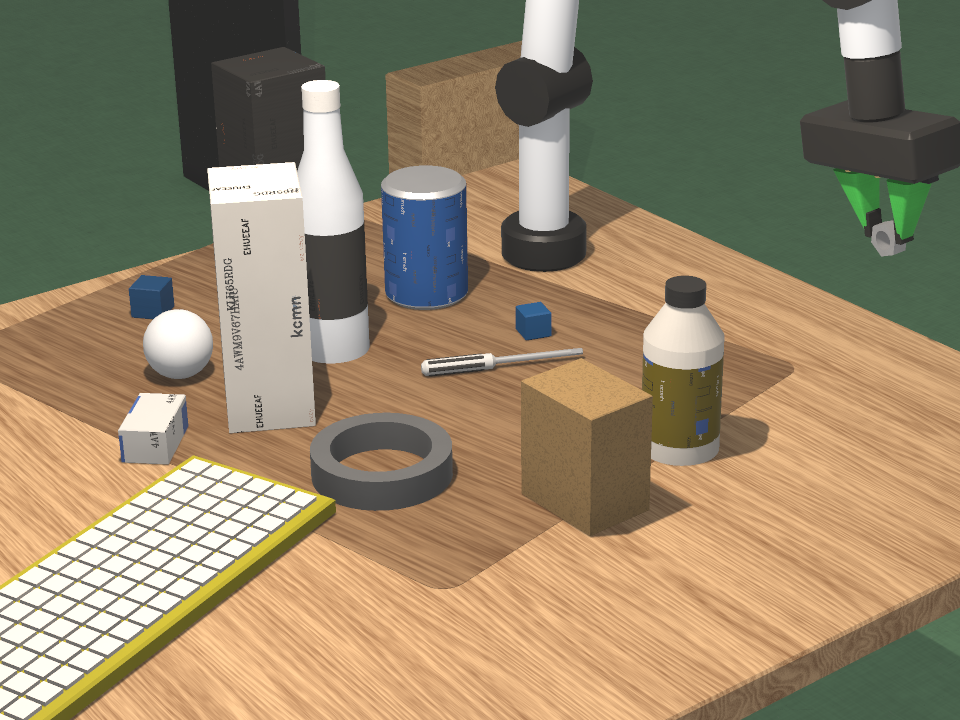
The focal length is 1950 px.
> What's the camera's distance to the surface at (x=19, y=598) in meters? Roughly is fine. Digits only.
1.3
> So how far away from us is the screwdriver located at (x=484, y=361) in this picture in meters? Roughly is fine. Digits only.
1.6
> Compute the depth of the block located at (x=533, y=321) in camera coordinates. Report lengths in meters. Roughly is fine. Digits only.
1.7
